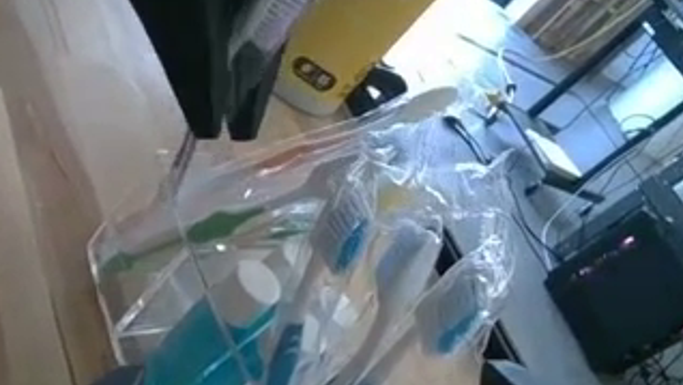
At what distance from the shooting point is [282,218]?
267mm

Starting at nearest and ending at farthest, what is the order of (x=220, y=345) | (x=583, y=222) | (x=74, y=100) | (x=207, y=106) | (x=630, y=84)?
1. (x=207, y=106)
2. (x=220, y=345)
3. (x=74, y=100)
4. (x=583, y=222)
5. (x=630, y=84)

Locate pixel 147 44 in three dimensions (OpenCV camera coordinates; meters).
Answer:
(-0.148, -0.112, 0.527)

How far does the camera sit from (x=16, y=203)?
0.345 meters

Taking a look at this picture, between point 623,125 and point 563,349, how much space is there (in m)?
1.611

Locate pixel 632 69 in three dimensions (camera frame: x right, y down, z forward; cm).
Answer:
(152.9, -63.6, 398.4)

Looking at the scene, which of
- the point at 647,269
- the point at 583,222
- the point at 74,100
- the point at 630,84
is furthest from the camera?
the point at 630,84

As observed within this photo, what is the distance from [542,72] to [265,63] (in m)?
4.473

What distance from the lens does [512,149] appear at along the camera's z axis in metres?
3.356

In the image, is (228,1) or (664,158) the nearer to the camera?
(228,1)

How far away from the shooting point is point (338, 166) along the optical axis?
0.782 feet

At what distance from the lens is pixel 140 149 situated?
0.442 metres

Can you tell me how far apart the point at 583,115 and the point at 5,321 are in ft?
12.960

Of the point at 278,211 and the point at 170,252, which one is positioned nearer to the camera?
the point at 278,211

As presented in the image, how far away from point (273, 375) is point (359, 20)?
37.6cm

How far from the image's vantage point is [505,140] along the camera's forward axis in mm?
3587

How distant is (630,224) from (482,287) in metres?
2.869

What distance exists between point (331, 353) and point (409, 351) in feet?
0.120

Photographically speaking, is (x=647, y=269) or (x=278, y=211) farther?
(x=647, y=269)

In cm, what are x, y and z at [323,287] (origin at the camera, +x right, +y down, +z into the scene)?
(-0.7, 3.3, 24.0)

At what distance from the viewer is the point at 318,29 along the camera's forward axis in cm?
58.1

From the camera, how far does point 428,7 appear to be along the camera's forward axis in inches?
23.09

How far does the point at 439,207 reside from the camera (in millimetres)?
226
